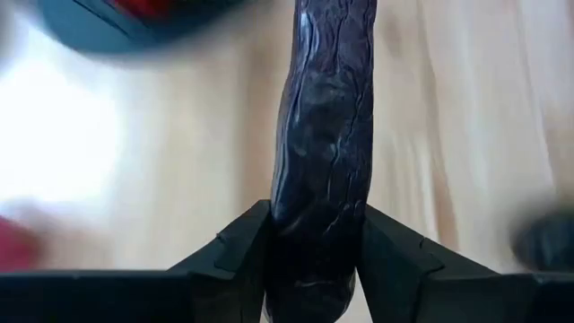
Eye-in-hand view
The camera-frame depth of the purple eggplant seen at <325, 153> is 3.4 inches.
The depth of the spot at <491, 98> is 10.3 inches.
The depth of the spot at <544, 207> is 9.3 inches.
